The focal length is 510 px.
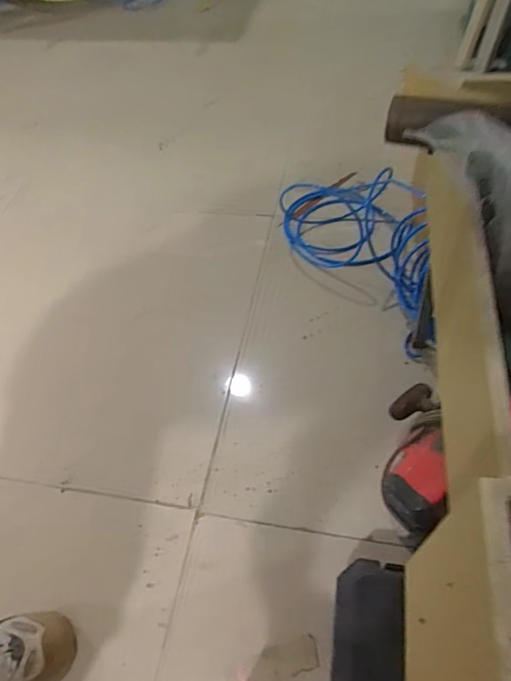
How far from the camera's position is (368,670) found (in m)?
0.652

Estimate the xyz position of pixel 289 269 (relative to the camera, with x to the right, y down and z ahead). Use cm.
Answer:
(8.4, -17.8, 126.3)

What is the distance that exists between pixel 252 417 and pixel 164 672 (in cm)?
45.4

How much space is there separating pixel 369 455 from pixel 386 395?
0.445 ft

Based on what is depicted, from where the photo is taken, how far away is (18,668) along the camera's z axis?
749 millimetres

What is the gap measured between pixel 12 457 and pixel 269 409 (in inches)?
20.83

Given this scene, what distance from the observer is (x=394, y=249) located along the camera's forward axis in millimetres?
1185

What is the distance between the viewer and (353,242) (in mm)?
1281

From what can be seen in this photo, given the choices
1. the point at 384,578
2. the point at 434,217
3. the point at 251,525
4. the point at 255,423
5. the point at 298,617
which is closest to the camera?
the point at 384,578

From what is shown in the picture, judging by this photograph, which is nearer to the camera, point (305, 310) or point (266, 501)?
point (266, 501)

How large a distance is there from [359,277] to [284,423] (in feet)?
1.320

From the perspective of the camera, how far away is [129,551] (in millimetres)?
892

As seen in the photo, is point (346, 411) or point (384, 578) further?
point (346, 411)

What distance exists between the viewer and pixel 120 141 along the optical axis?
199.5cm

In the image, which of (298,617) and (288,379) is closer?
(298,617)

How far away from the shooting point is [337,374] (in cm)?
107.5

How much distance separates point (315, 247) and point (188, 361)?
1.487ft

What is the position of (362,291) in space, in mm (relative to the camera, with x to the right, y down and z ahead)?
(246, -113, 1167)

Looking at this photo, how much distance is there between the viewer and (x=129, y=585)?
860 mm

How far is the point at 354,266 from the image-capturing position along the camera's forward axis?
1.208m

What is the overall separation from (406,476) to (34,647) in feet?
2.101

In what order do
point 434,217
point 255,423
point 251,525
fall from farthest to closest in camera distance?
point 434,217 > point 255,423 > point 251,525

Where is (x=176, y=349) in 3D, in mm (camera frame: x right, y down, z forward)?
(-176, 21, 1127)
